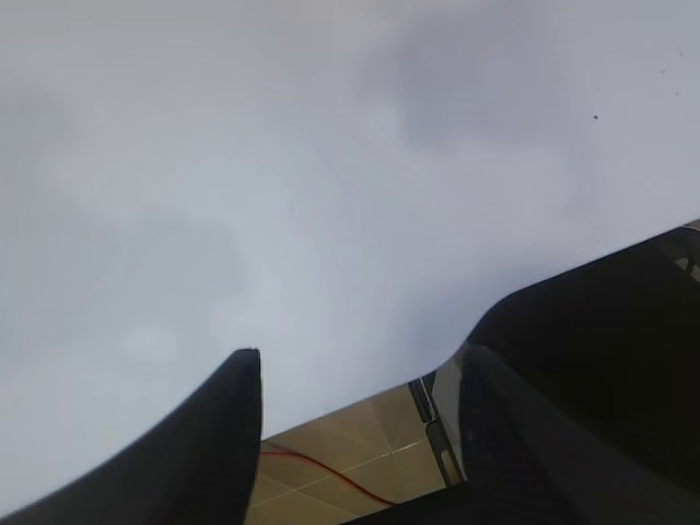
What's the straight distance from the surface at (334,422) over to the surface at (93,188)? Approx. 872 mm
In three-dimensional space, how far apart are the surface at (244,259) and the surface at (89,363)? Approx. 104 mm
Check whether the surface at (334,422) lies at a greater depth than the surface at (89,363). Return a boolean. True
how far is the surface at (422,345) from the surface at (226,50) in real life Approx. 189 mm
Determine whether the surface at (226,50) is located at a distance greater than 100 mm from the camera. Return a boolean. True
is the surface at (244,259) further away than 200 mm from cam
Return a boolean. True
